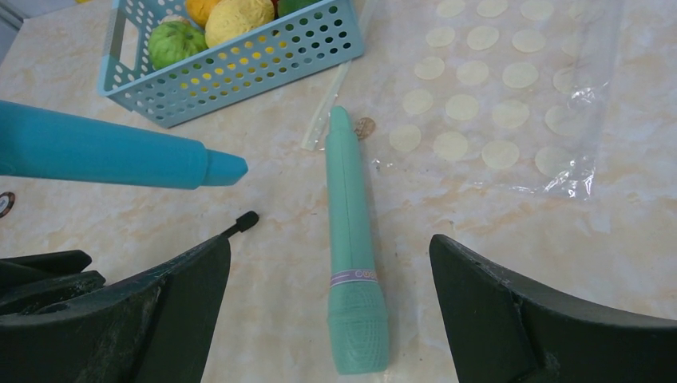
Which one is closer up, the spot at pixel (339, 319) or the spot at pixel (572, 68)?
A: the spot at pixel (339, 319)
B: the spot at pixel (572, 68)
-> A: the spot at pixel (339, 319)
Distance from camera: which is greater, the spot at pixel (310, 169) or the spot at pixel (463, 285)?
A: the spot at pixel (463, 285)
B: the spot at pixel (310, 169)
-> B: the spot at pixel (310, 169)
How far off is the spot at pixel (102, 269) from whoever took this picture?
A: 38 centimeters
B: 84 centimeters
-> A: 38 centimeters
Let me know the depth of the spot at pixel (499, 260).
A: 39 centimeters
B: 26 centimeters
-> B: 26 centimeters
